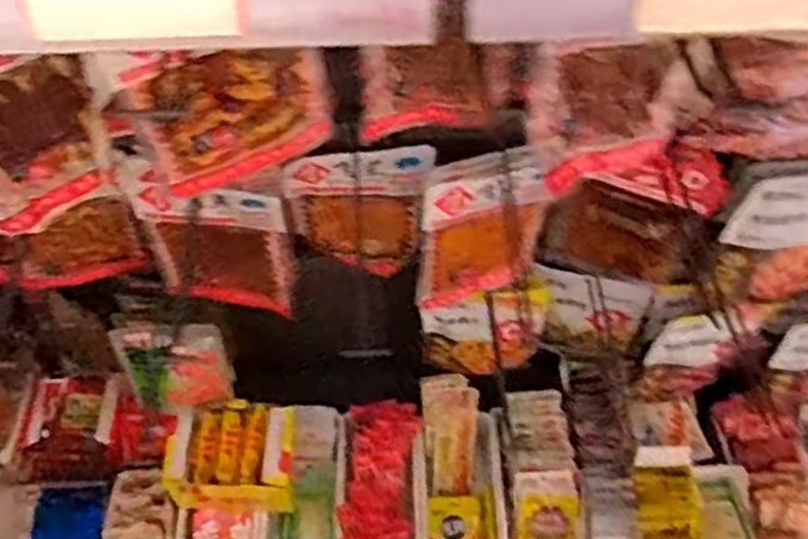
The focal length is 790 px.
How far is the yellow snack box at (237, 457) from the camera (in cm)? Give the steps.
Endpoints: (163, 458), (293, 458)
Actual size ~ 19.6 cm
Size in the image = 293 - 163 = 130 px
Distance from the camera = focal length * actual size / size in the image = 790 * 19.6 / 130 = 119.1 cm
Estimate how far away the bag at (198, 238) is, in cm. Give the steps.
Endpoints: (127, 162), (290, 315)
Actual size ~ 26.6 cm
Size in the image = sqrt((290 - 127)**2 + (315 - 162)**2) = 224 px
Distance from the camera = focal length * actual size / size in the image = 790 * 26.6 / 224 = 93.8 cm
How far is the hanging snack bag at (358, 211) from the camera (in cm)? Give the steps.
Endpoints: (283, 173), (431, 173)
Actual size ~ 17.7 cm
Size in the image = 431 - 283 = 148 px
Distance from the camera = focal length * actual size / size in the image = 790 * 17.7 / 148 = 94.5 cm
